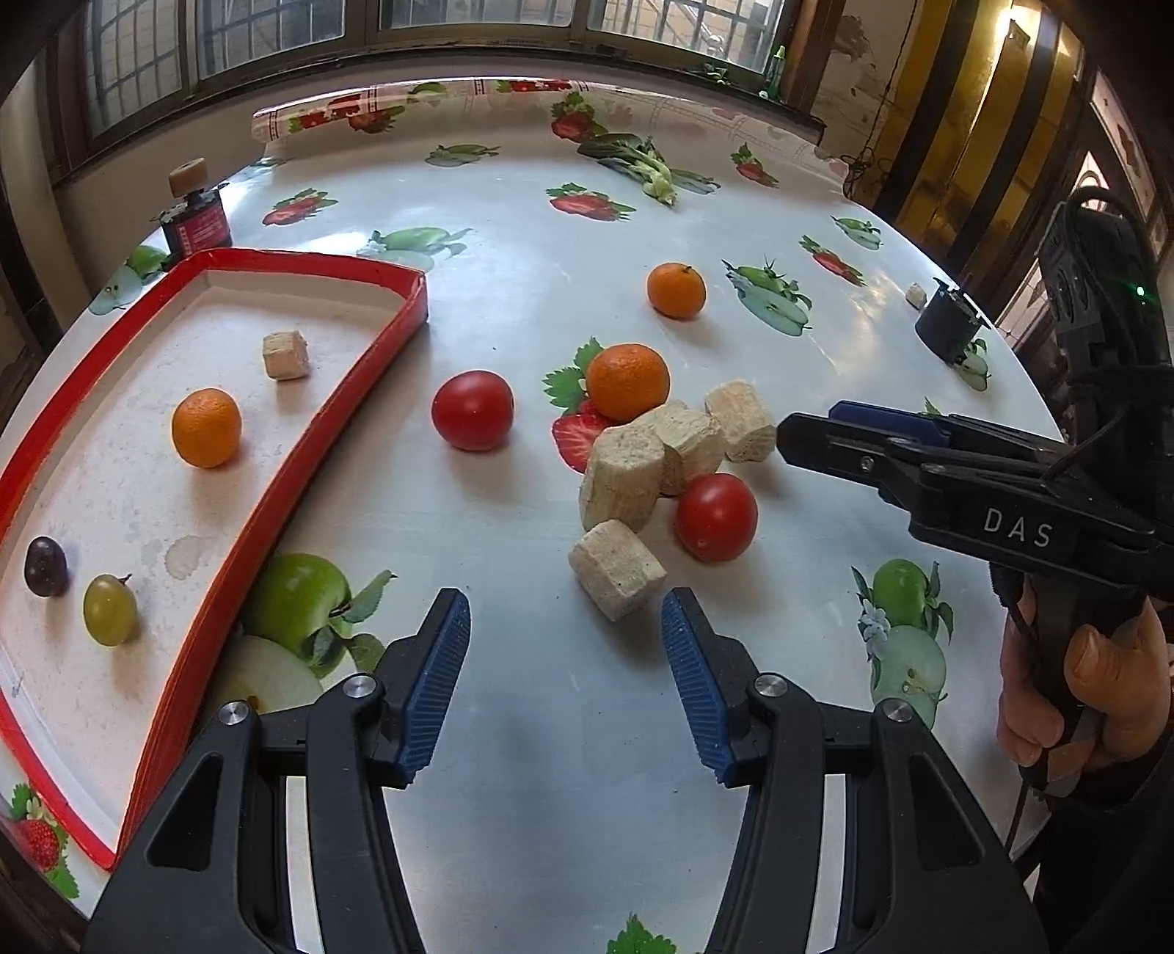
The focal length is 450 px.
True or false: from the camera, it is false that the green fruit near [899, 584] is right of the beige block near [617, 571]?

False

Someone sharing the camera's viewpoint is told to glance toward the green fruit near [899, 584]. With 12 o'clock straight ahead, should they glance nearer 3 o'clock or 9 o'clock?

3 o'clock

